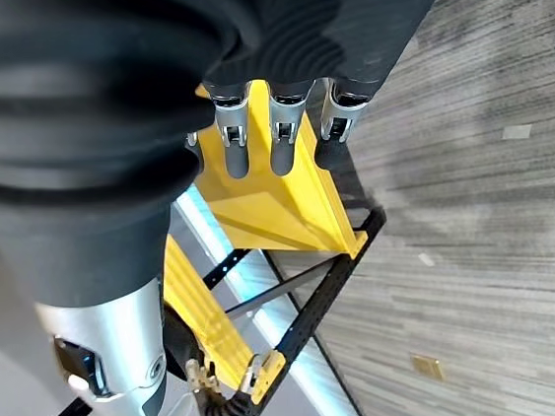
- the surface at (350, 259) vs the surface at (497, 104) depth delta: 133 mm
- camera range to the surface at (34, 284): 63 mm
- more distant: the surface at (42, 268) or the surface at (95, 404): The surface at (95, 404)
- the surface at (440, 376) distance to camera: 1024 mm
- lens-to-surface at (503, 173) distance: 593 mm
